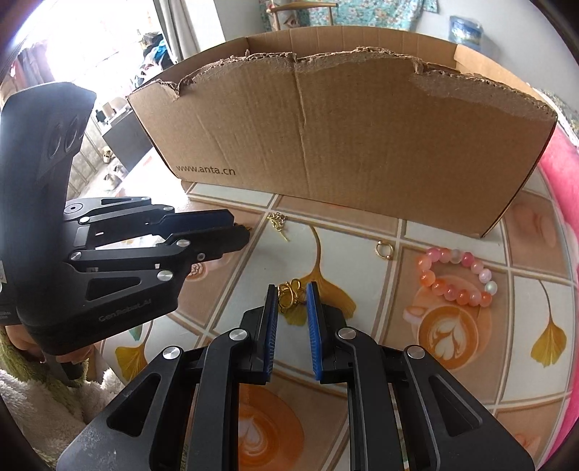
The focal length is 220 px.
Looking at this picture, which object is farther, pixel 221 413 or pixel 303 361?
pixel 303 361

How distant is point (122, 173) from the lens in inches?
44.28

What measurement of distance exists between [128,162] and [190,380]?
4.868 feet

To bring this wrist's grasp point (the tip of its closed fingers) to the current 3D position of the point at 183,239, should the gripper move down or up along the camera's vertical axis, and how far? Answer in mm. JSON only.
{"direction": "up", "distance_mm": 36}

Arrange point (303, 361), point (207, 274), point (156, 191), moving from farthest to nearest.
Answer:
1. point (156, 191)
2. point (207, 274)
3. point (303, 361)

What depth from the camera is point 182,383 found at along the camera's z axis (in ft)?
0.189

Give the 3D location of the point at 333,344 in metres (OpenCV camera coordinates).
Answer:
(0.015, 0.042, 0.080)

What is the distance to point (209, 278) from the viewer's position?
145mm

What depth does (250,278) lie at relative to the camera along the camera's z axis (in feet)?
0.464

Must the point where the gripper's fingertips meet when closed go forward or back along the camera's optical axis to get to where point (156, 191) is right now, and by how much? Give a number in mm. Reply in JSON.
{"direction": "forward", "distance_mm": 76}

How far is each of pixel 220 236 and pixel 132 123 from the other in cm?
135.4

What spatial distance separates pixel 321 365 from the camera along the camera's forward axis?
2.86 inches

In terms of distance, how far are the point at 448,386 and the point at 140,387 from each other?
101 mm

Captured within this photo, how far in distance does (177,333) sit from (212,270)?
0.051m

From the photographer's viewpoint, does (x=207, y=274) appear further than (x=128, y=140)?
No

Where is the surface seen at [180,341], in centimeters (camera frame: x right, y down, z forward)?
(-7.5, 6.8, 12.1)

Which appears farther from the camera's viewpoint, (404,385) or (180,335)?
(180,335)

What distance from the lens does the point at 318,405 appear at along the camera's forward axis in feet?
0.307

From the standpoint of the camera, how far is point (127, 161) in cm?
102.7

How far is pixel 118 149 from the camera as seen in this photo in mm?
931

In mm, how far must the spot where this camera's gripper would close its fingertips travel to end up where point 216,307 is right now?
52

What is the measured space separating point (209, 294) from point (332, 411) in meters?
0.105

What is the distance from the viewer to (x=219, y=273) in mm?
147

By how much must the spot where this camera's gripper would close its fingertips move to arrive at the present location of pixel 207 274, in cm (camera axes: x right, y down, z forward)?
(-6.3, -1.1, 1.8)

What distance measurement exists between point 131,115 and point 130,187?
1.155 metres

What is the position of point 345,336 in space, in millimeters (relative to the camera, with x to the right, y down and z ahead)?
(20, 39, 81)

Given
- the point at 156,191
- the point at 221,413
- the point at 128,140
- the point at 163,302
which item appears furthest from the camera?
the point at 128,140
